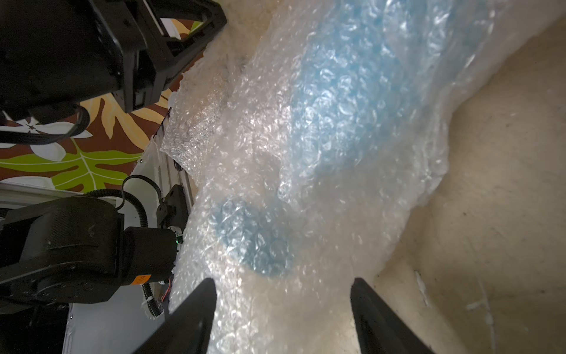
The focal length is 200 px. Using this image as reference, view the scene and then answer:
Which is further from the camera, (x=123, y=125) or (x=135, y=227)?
(x=123, y=125)

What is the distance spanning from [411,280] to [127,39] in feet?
0.661

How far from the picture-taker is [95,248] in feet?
0.620

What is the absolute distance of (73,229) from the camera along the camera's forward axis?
0.182m

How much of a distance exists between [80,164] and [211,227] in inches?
18.89

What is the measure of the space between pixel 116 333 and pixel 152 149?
1.071ft

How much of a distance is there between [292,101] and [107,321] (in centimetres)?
53.0

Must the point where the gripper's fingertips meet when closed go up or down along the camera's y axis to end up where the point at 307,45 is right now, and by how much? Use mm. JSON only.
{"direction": "up", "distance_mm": 111}

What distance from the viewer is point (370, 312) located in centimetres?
7.4

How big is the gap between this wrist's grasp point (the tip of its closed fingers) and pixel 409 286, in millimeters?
83

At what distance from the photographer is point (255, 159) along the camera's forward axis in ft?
0.407

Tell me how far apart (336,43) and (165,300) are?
0.327m

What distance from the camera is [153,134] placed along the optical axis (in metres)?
0.460

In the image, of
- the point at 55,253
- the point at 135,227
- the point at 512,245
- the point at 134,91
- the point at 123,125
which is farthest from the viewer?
the point at 123,125

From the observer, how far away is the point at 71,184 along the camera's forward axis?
1.443 ft

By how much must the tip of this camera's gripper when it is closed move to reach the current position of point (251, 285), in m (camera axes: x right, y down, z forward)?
(-0.020, 0.015, 0.034)

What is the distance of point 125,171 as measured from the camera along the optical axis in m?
0.483

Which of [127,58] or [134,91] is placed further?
[134,91]

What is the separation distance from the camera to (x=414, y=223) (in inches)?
5.01

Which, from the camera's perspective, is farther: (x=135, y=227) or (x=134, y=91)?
(x=135, y=227)

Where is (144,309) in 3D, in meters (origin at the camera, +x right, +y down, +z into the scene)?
(-0.212, 0.191, 0.306)

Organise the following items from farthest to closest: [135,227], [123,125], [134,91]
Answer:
[123,125] > [135,227] > [134,91]

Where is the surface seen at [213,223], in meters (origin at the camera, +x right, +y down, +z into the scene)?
(-0.047, 0.031, 0.139)

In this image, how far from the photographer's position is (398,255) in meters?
0.129

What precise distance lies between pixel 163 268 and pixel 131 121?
0.328 metres

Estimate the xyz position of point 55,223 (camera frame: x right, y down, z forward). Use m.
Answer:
(-0.203, 0.040, 0.178)

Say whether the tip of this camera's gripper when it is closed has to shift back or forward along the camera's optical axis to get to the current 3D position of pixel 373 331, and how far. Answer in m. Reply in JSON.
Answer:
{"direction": "back", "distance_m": 0.021}
